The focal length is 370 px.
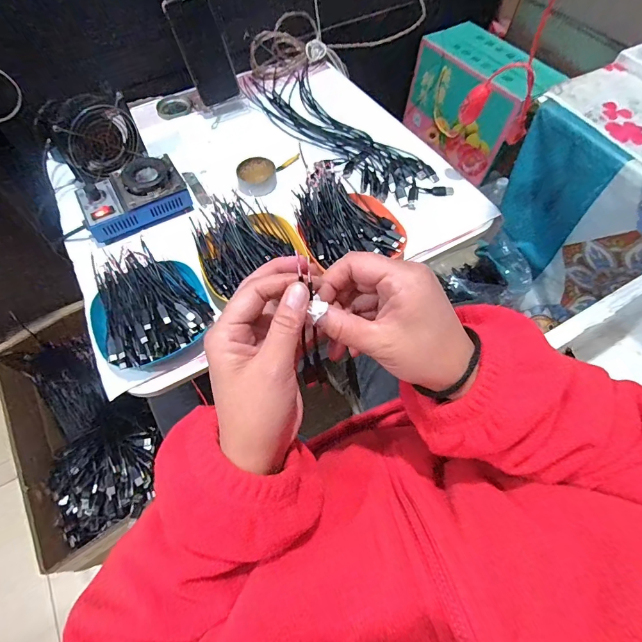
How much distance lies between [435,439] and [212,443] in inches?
6.34

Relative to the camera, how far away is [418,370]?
24.9 centimetres

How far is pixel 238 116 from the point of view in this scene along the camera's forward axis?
68.7 centimetres

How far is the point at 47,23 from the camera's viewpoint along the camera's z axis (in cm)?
57.8

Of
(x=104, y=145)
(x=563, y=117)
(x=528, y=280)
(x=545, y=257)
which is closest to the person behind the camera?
(x=104, y=145)

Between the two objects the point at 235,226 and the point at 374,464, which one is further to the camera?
the point at 235,226

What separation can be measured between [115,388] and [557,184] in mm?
837

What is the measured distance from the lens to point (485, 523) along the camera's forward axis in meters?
0.266

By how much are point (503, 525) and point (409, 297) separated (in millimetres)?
167

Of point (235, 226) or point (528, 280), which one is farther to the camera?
point (528, 280)

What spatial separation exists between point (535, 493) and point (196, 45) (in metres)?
0.787

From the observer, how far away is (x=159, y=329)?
1.412ft

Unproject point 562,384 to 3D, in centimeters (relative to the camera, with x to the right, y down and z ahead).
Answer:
(15.1, 4.0, 24.5)

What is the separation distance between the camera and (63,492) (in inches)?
24.79

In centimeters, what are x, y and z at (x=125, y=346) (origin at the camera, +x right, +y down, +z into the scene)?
(-22.2, 2.8, 41.7)

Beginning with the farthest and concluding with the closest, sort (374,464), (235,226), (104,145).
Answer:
1. (104,145)
2. (235,226)
3. (374,464)

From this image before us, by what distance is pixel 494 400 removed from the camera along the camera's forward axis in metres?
0.250

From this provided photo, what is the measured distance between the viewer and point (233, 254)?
0.497 metres

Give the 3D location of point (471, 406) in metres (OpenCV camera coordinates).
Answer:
(0.098, 0.056, 0.255)

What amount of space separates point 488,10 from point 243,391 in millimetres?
1188

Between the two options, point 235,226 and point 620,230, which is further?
point 620,230

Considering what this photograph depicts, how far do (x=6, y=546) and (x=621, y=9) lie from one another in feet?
5.560

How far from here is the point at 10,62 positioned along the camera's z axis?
561 mm
